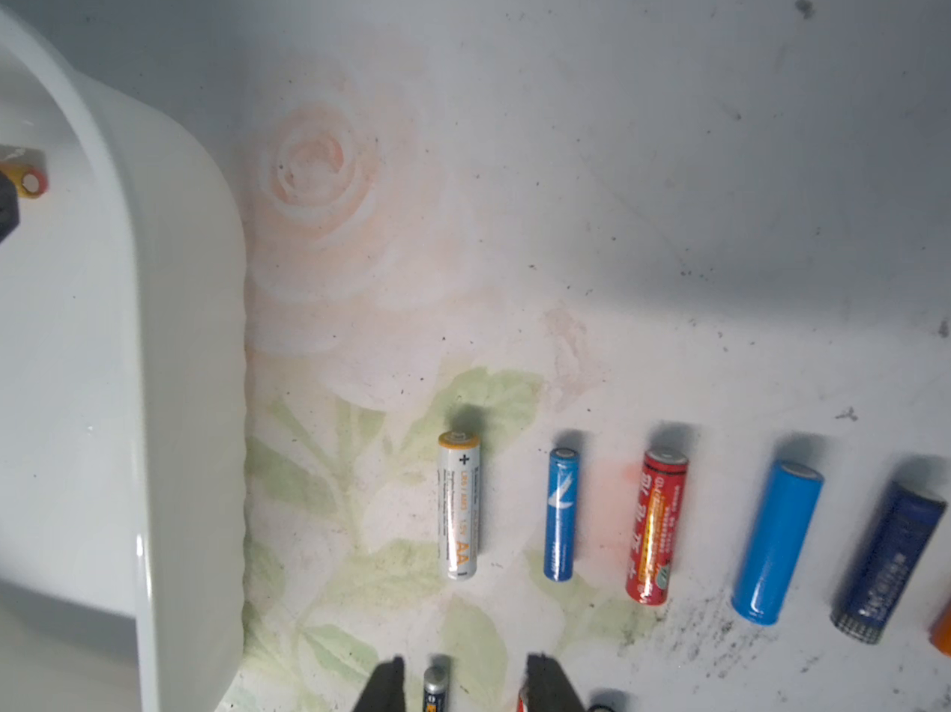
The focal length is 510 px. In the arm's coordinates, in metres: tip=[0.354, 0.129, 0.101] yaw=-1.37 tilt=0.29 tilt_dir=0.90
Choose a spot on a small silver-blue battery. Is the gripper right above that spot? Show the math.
Small silver-blue battery: at (563, 459)
Going straight down, the gripper lands at: (501, 479)
Gap right in the picture ≈ 0.021 m
Gap up in the picture ≈ 0.011 m
Picture right, in the arm's axes = (cos(yaw), sin(yaw)) = (cos(-1.37), sin(-1.37)) = (0.199, -0.980)
Picture up, in the arm's axes = (-sin(yaw), cos(yaw)) = (0.980, 0.199)
Move = gap right × picture right + gap up × picture up = 0.021 × (0.199, -0.980) + 0.011 × (0.980, 0.199) = (0.015, -0.018) m
Goal = tip + move = (0.354, 0.129) + (0.015, -0.018) = (0.369, 0.111) m
Length of the move = √(0.015² + (-0.018)²) = 0.023 m
Lined up (within 0.02 m)? 0.023 ≥ 0.02, so no
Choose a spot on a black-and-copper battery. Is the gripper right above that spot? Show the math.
Black-and-copper battery: at (434, 680)
Going straight down, the gripper lands at: (501, 479)
Gap right in the picture ≈ -0.025 m
Gap up in the picture ≈ -0.083 m
Picture right, in the arm's axes = (cos(yaw), sin(yaw)) = (cos(-1.37), sin(-1.37)) = (0.199, -0.980)
Picture up, in the arm's axes = (-sin(yaw), cos(yaw)) = (0.980, 0.199)
Move = gap right × picture right + gap up × picture up = -0.025 × (0.199, -0.980) + (-0.083) × (0.980, 0.199) = (-0.086, 0.008) m
Goal = tip + move = (0.354, 0.129) + (-0.086, 0.008) = (0.268, 0.137) m
Length of the move = √((-0.086)² + 0.008²) = 0.086 m
Lined up (within 0.02 m)? 0.086 ≥ 0.02, so no
